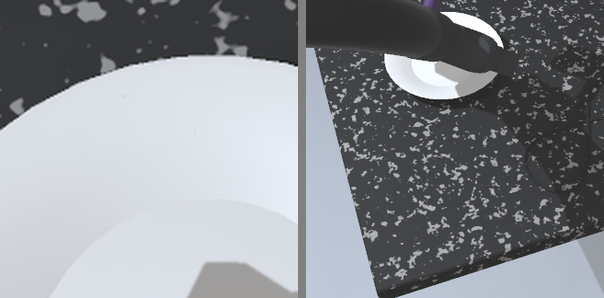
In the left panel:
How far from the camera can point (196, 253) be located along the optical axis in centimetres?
16.7

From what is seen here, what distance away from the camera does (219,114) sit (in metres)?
0.17

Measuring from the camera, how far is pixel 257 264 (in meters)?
0.16

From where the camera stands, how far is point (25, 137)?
174mm

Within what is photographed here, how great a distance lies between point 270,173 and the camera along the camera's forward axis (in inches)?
6.52
